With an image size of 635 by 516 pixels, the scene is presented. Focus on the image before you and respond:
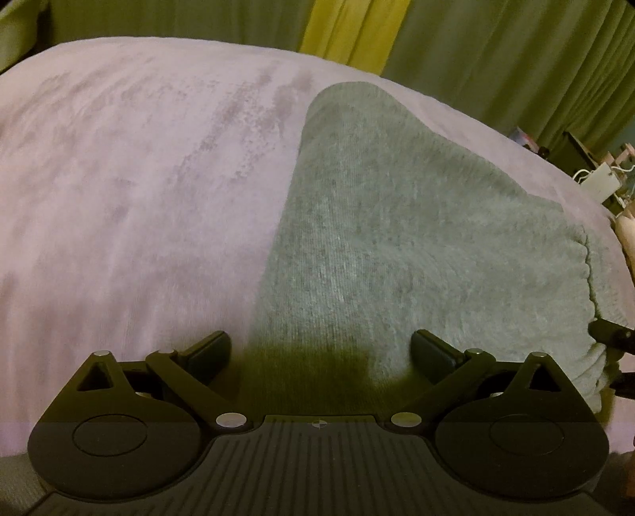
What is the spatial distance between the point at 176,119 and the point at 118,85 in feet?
0.448

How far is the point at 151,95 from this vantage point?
0.246 metres

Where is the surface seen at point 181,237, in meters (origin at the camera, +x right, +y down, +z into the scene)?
(-0.099, -0.016, 0.190)

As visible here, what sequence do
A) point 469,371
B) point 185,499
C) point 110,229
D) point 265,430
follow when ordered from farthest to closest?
point 110,229 > point 469,371 > point 265,430 > point 185,499

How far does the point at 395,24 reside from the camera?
80.0 centimetres

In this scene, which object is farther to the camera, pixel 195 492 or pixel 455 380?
pixel 455 380

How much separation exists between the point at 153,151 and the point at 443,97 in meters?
1.189

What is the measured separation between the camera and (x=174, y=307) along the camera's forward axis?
0.167 meters

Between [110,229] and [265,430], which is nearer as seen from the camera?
[265,430]

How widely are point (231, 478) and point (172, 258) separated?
168mm

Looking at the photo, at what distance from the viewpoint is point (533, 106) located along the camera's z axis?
37.19 inches

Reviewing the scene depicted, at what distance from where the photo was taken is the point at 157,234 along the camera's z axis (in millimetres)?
185

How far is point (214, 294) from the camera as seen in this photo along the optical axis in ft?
0.593

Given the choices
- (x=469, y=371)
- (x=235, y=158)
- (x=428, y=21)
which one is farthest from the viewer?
(x=428, y=21)

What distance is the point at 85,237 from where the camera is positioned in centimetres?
16.2

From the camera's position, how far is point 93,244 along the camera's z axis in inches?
6.40

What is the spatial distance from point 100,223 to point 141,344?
99 millimetres

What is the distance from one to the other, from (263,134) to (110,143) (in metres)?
0.146

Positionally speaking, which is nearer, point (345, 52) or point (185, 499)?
point (185, 499)

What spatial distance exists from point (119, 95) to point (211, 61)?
0.146m

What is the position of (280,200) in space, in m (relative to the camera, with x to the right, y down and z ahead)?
(-0.034, -0.048, 0.229)

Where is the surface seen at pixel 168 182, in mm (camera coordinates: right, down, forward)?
(-122, -62, 206)

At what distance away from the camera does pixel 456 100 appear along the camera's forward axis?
1.024 meters
